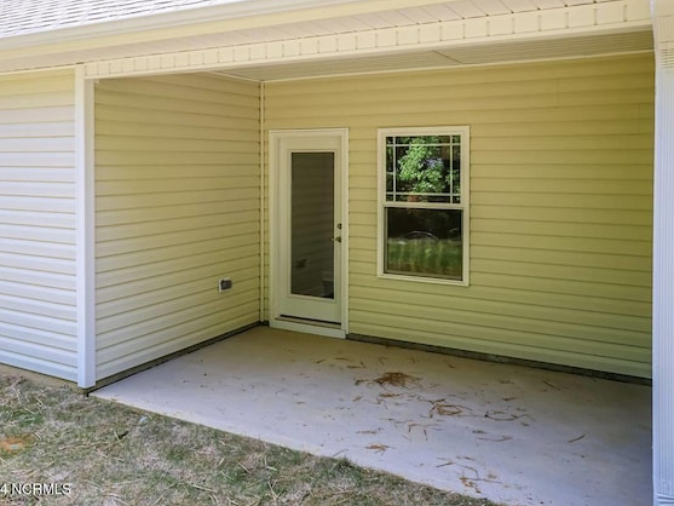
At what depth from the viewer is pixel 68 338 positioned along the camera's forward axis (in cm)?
504

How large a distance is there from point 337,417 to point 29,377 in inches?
109

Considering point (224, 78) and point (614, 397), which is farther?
point (224, 78)

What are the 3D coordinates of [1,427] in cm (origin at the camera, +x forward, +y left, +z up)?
(431, 233, -122)

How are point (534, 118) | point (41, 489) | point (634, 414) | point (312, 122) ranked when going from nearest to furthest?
point (41, 489) → point (634, 414) → point (534, 118) → point (312, 122)

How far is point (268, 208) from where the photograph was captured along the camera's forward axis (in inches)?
269

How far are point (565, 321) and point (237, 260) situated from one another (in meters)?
3.34

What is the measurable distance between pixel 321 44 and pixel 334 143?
2.66m

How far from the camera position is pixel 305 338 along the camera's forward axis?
650 cm

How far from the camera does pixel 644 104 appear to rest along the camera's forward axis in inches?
190

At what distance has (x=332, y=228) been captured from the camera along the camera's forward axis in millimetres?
6636

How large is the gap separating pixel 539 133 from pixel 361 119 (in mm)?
1753

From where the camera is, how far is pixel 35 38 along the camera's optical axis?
172 inches

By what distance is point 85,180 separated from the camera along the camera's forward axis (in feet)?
15.7

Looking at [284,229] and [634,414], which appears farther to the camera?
[284,229]

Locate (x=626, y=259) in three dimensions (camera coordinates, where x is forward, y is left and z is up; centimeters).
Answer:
(501, -239, -6)

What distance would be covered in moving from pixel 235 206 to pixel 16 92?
2.23 meters

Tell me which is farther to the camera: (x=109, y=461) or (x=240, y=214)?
(x=240, y=214)

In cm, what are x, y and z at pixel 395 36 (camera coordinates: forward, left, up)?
(351, -33, 124)

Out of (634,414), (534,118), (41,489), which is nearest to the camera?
(41,489)

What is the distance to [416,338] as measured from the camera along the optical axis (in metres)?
6.04

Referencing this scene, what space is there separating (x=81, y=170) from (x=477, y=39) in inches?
124

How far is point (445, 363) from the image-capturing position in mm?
5604
